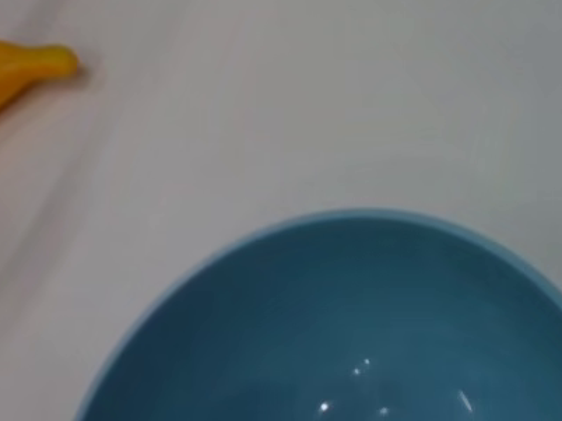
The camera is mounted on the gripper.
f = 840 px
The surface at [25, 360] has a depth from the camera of 12.7 in.
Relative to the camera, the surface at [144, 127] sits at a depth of 13.8 in.
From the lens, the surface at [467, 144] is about 11.3 in away.
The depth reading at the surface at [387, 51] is 12.5 in.
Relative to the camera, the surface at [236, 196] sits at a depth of 12.5 in.
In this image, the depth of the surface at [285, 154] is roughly 12.4 in.
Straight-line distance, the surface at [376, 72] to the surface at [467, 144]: 2.0 in.
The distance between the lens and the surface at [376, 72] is 12.4 in.
